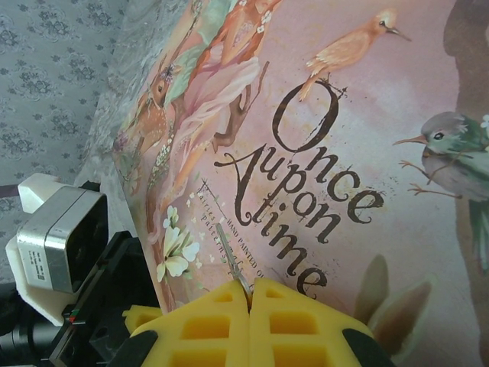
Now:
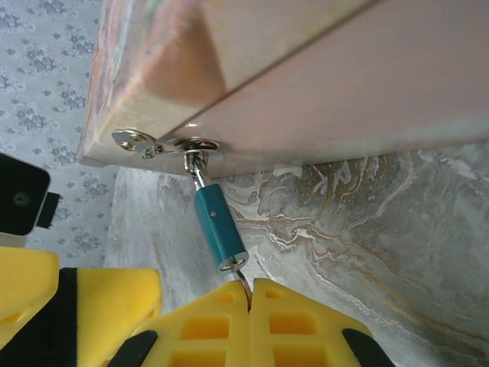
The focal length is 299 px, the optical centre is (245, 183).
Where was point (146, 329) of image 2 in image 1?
on the gripper
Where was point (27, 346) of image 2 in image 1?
out of view
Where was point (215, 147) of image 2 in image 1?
hidden
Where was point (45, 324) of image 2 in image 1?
out of view
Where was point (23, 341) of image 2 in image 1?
out of view
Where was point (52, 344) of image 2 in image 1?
out of view
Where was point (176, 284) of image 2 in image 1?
hidden
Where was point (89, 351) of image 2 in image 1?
out of view
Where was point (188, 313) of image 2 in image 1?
on the gripper
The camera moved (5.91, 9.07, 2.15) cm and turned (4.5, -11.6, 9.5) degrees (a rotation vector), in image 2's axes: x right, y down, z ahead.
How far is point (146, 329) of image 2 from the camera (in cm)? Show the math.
In image 1: it moves with the camera, so can't triangulate
Estimated depth ~ 6.5 cm
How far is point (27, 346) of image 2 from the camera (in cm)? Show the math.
In image 1: out of view, so can't triangulate
Estimated depth ~ 14.7 cm
